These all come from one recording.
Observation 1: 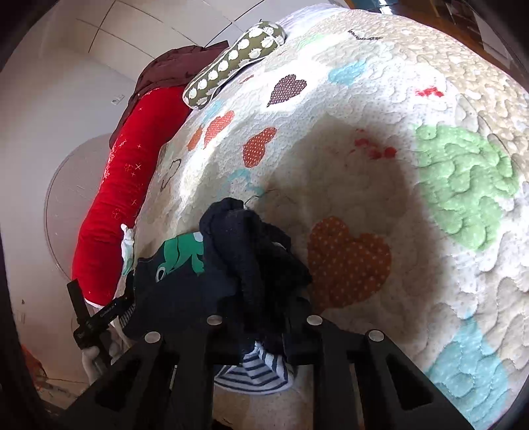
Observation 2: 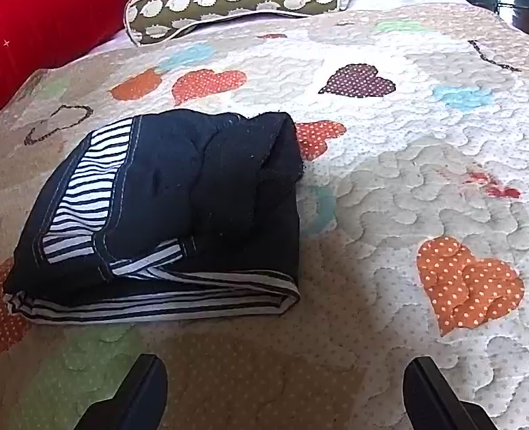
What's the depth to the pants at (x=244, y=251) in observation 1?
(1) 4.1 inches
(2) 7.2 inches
(1)
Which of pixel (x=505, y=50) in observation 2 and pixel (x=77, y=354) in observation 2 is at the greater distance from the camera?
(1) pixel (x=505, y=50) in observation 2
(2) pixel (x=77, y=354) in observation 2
(1)
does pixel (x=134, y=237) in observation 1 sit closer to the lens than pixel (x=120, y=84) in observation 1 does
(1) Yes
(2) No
(1)
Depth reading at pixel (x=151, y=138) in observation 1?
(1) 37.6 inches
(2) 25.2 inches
(2)
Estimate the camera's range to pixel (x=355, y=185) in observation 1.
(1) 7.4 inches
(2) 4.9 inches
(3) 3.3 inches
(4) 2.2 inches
(2)
